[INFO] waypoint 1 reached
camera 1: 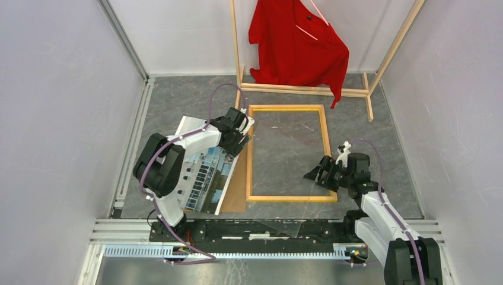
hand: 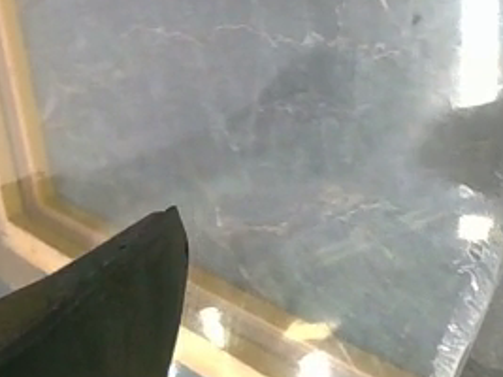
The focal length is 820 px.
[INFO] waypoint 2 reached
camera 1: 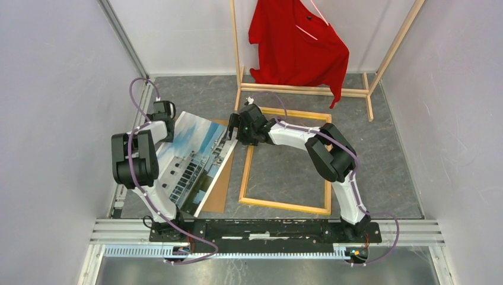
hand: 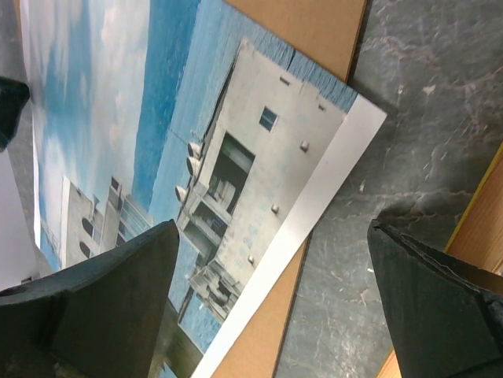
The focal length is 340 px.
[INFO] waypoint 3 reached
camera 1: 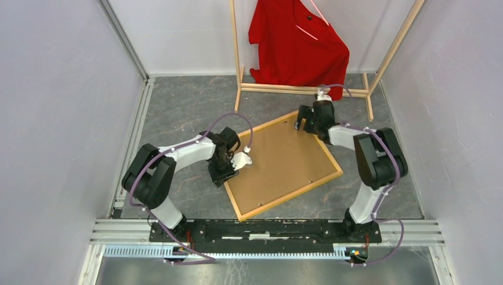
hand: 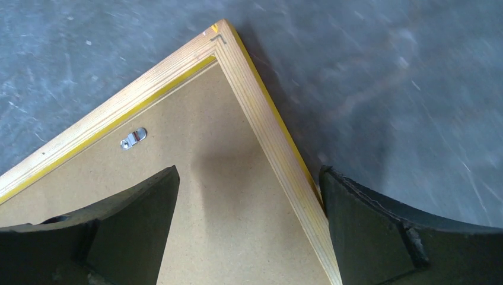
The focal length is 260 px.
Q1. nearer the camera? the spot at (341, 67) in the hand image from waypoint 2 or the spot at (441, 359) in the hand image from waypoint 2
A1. The spot at (441, 359) in the hand image from waypoint 2

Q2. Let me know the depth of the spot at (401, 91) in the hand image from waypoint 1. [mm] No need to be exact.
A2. Roughly 173 mm

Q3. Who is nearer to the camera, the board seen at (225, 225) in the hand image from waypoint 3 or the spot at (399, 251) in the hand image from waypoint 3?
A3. The spot at (399, 251) in the hand image from waypoint 3

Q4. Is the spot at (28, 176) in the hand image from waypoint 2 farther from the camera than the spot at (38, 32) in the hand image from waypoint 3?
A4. Yes

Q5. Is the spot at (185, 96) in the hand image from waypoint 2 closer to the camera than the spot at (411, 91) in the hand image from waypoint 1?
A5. No

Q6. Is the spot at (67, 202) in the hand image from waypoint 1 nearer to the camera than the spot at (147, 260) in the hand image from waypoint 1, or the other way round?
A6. The spot at (147, 260) in the hand image from waypoint 1

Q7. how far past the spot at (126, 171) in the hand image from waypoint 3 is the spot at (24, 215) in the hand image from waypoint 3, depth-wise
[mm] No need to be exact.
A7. Roughly 32 mm

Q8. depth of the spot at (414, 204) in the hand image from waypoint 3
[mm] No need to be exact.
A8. Roughly 147 mm

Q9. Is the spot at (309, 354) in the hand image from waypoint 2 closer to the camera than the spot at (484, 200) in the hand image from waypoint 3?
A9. No

